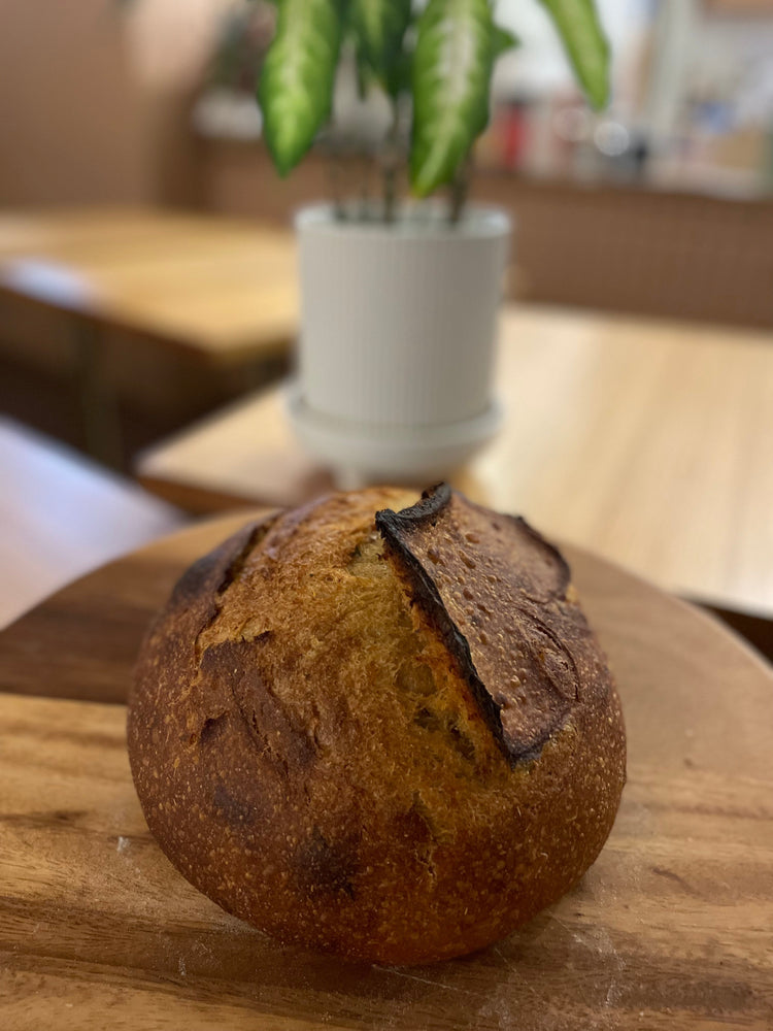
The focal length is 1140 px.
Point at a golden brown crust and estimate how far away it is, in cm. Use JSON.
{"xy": [380, 729], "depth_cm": 49.5}
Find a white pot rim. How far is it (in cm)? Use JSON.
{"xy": [407, 222], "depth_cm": 75.0}
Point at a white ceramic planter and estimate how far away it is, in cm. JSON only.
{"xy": [398, 339], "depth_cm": 73.3}
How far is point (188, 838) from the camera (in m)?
0.50
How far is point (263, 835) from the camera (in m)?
0.49
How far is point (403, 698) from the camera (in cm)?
50.2
